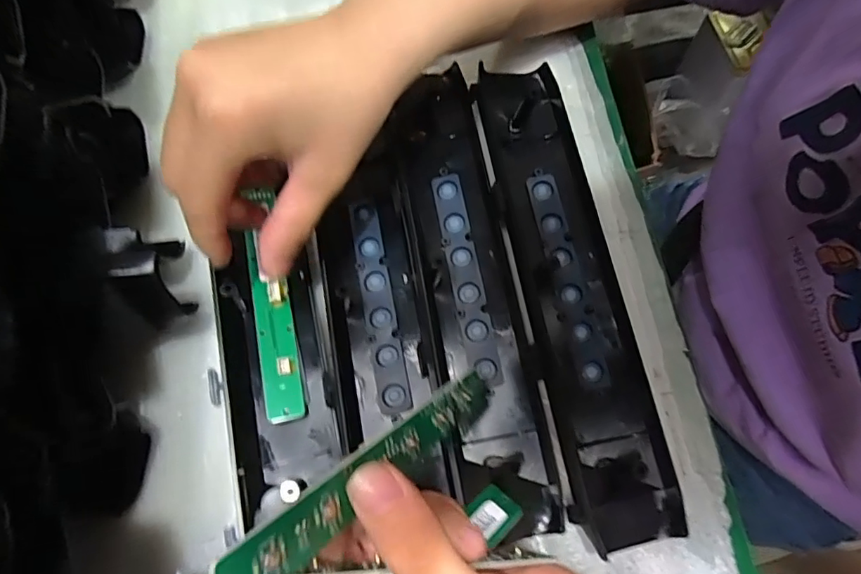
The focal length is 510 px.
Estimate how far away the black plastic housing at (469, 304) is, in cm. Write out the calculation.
Edges: (422, 79), (521, 541)
Actual size ≈ 25.9 cm
Apparent size = √((521 − 422)² + (541 − 79)²) = 472 px
Distance from the camera = focal length × actual size / apparent size = 510 × 25.9 / 472 = 28.0 cm
